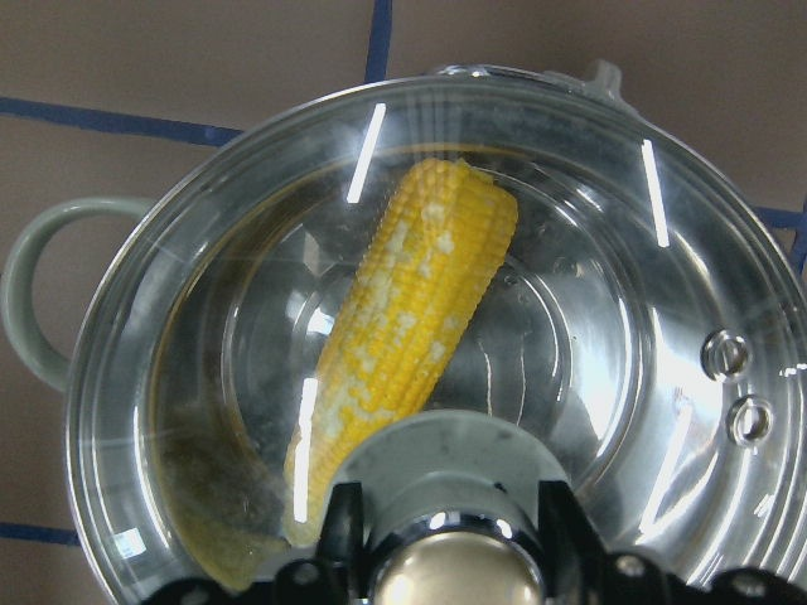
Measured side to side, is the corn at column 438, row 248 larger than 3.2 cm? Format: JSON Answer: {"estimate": true}
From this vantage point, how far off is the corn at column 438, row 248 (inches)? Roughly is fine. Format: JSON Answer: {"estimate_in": 8}
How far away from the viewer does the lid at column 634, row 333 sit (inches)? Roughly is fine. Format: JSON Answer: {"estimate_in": 10}
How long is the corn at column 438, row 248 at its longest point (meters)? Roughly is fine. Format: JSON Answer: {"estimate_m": 0.17}
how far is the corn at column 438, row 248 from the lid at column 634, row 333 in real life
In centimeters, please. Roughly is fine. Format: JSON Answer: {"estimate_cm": 10}
